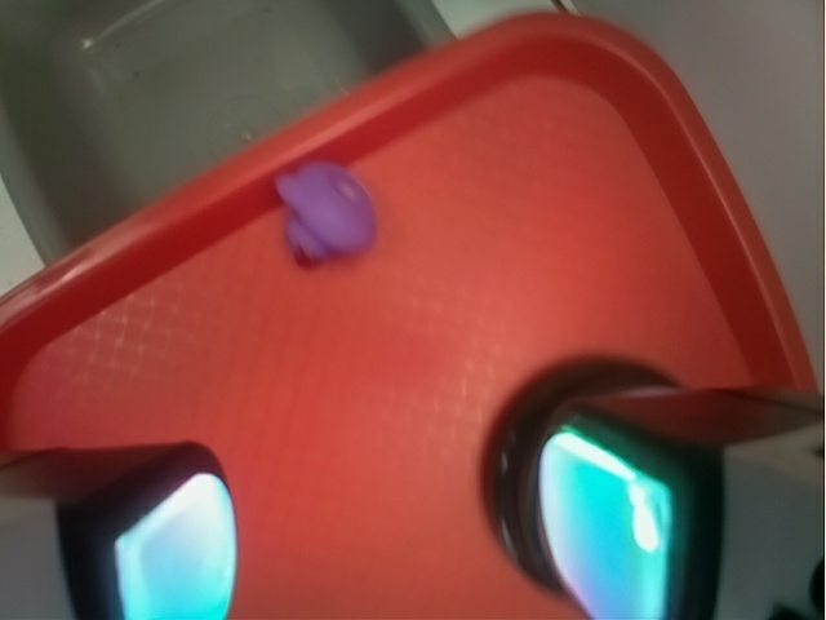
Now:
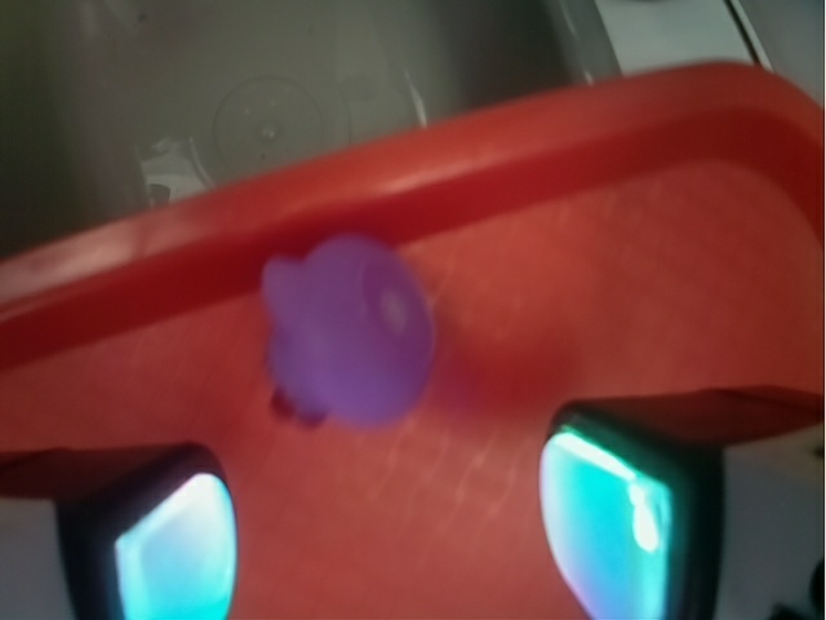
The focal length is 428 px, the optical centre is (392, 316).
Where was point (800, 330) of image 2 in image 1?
[610, 166]
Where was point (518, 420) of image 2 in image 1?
[439, 254]
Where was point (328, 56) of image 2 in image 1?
[275, 73]
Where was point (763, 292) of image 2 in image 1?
[576, 148]
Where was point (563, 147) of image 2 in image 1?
[420, 92]
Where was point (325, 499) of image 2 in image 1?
[339, 322]
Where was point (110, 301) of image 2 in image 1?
[195, 230]
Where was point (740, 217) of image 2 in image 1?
[549, 107]
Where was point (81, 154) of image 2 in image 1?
[119, 178]
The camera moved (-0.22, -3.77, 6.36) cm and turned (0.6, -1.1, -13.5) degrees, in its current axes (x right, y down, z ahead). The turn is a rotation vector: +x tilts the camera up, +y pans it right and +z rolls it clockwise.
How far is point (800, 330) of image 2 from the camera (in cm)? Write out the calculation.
Same point in image 1: (610, 166)
Lens distortion: too large to triangulate
Depth: about 9.4 cm
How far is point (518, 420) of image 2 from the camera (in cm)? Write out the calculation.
Same point in image 1: (439, 254)
Lens distortion: small
With the camera's turn undone = (439, 254) rotated by (-0.6, 1.1, 13.5) degrees = (460, 272)
Parallax in y = 272 - 420 = -148 px
Pixels from centre = 272 - 316 = -44 px
Depth = (focal length * move down - pixels from centre * move ahead) / parallax = (428 * (-3.77) - (-44) * 6.36) / (-148) = (-1613.56 - (-279.84)) / (-148) = -1333.72 / (-148) = 9.0 cm
